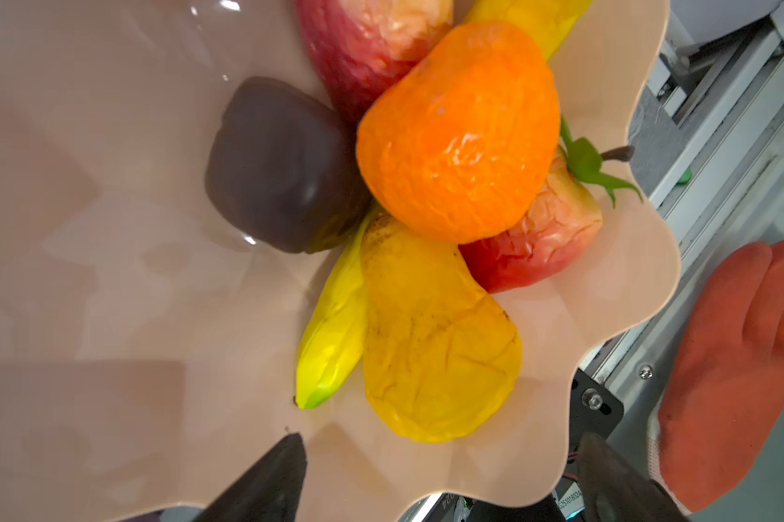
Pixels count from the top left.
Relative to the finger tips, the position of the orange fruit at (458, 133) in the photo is higher.
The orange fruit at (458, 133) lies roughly 8.5 centimetres from the fingertips.
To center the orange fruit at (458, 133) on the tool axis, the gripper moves 0.4 centimetres to the right and 8.2 centimetres up.
